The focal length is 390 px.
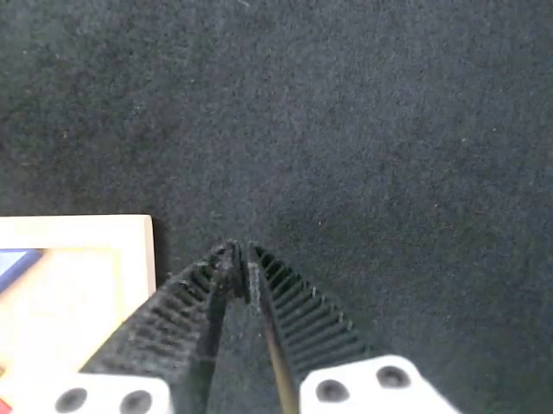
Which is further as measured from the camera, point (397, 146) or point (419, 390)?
point (397, 146)

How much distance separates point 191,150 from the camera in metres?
0.142

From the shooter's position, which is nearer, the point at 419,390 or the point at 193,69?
the point at 419,390

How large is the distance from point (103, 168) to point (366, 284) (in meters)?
0.106

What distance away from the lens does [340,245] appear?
0.476 ft

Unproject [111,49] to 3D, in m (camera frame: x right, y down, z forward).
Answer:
(-0.057, -0.054, 0.140)

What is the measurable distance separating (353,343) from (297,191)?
0.214 feet

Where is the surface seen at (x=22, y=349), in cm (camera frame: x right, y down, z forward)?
(-9.3, 5.6, 14.7)

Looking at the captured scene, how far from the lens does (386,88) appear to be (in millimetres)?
140

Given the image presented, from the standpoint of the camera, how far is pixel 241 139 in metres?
0.142

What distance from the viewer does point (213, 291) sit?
10.8cm

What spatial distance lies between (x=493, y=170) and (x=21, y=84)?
17.3cm

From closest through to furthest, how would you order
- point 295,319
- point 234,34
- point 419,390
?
point 419,390 → point 295,319 → point 234,34

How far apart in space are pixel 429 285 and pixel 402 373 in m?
0.072

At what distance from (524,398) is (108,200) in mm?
174

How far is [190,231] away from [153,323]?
0.174 ft

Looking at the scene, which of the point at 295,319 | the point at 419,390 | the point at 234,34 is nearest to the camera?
the point at 419,390

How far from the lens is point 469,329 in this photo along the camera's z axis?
0.148 m

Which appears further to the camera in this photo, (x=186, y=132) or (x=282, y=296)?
(x=186, y=132)

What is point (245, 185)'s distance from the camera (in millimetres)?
143

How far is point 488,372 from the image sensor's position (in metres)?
0.149

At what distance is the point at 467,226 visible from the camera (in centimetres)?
14.4

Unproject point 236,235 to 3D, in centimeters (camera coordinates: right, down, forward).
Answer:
(-1.3, 1.3, 14.5)
